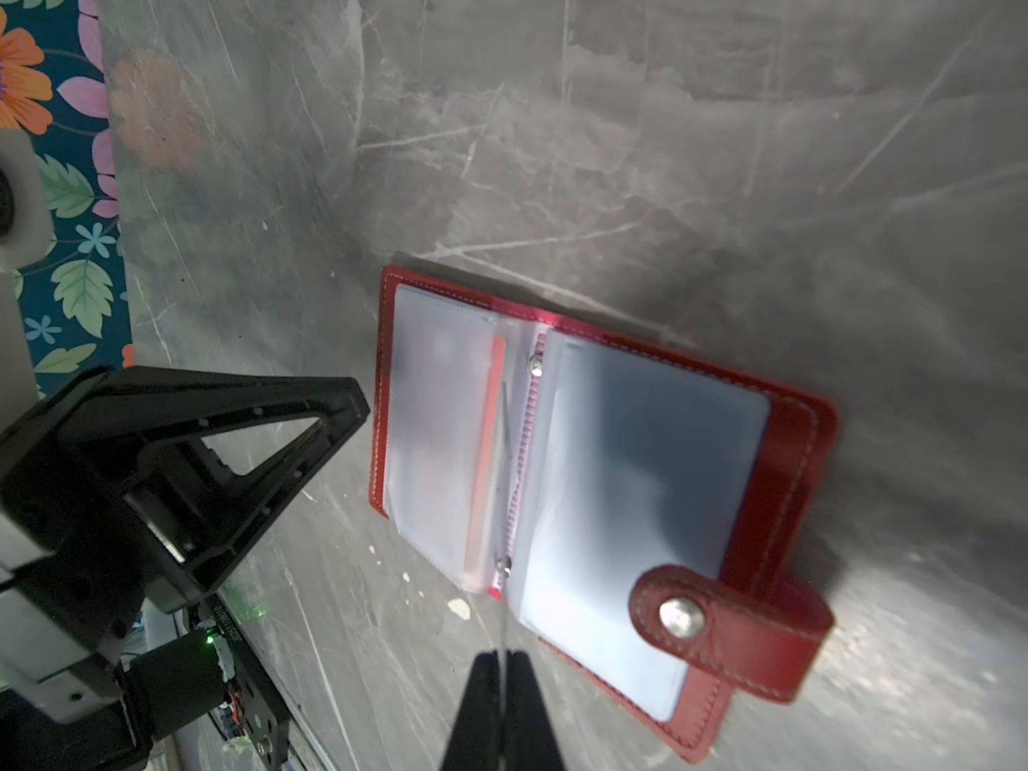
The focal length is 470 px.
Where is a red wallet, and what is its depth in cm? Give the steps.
Pixel: (582, 463)
Opposite edges: (545, 641), (641, 342)
Size in pixels = √((641 - 545)² + (641 - 342)²) = 314 px
Actual size ≈ 9.9 cm
Depth = focal length · actual size / size in pixels = 470 · 9.9 / 314 = 14.8 cm
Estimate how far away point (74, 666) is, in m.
0.128
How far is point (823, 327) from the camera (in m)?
0.101
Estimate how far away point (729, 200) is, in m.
0.108
